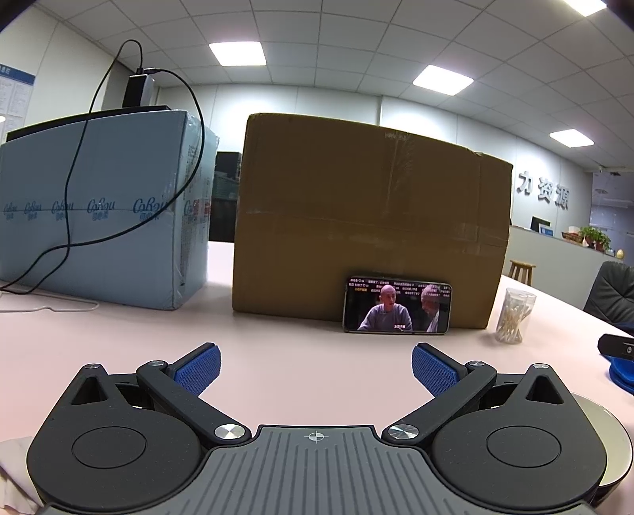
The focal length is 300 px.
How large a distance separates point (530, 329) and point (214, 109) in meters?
4.70

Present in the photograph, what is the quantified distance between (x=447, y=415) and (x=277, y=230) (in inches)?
13.78

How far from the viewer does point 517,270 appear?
247.1 cm

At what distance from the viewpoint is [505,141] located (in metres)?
3.84

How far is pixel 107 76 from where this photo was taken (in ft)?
7.63

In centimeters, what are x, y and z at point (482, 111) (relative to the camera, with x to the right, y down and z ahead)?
(242.9, -240.0, 338.0)

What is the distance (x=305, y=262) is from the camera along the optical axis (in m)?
0.40

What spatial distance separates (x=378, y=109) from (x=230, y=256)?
401.7 cm

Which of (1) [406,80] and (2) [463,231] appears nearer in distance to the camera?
(2) [463,231]

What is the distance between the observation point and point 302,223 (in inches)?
15.35

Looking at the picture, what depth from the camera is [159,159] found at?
1.090ft

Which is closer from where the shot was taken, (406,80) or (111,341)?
(111,341)

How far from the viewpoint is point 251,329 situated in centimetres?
37.3

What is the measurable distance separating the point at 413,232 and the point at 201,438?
15.36 inches

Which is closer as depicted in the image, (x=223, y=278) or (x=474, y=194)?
(x=474, y=194)

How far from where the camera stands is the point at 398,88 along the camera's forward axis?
333.3cm

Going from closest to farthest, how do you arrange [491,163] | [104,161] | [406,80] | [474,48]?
[104,161], [491,163], [474,48], [406,80]

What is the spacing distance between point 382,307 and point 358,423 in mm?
205

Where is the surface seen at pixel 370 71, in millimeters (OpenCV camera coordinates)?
(646, -2511, 2998)

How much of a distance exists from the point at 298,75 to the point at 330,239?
3.98 m

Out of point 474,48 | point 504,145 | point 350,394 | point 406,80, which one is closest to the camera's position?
point 350,394

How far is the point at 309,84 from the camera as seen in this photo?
3.64m

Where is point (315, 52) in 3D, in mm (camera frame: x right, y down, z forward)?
(-33, -2510, 2660)
